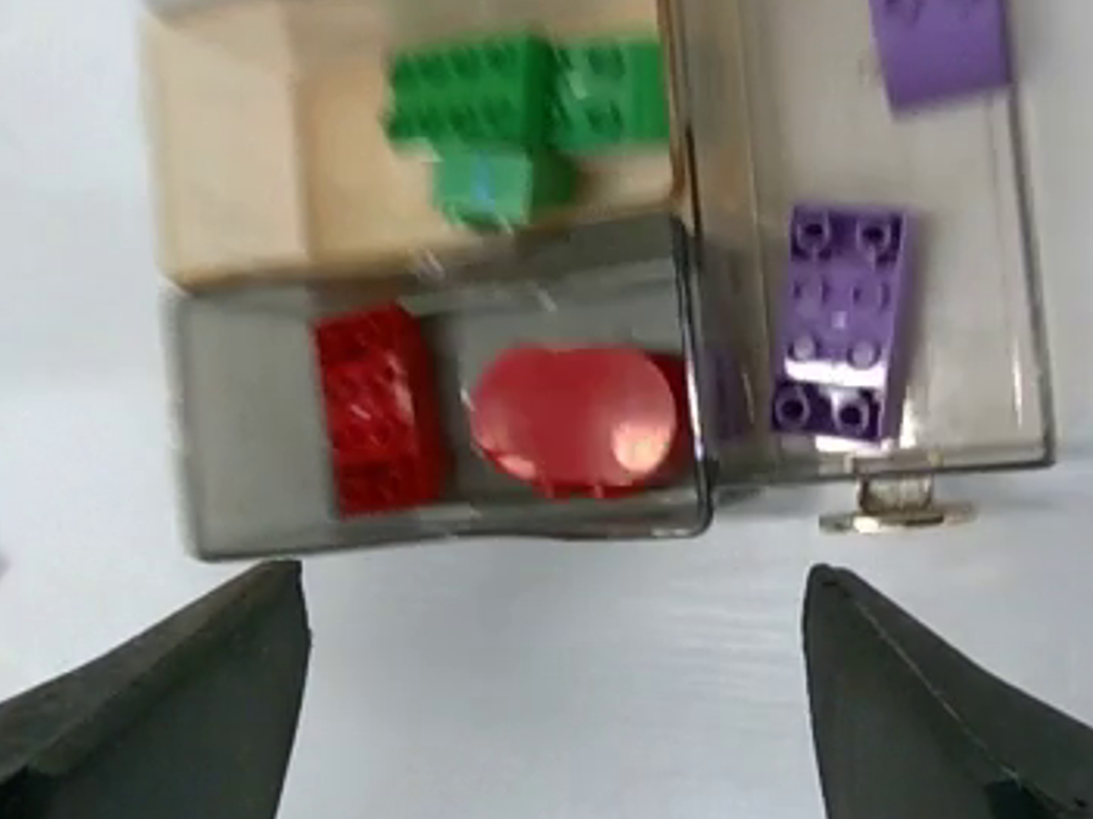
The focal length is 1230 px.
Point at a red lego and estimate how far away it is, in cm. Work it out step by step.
Location: (378, 393)
Opposite edges: (367, 308), (396, 509)
Size in pixels = √((396 − 367)² + (509 − 308)²) = 203 px
Real size ≈ 6.3 cm
Depth = focal length × real size / size in pixels = 1230 × 6.3 / 203 = 38.2 cm
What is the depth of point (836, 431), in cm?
32.9
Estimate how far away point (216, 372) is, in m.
0.367
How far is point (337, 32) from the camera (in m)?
0.378
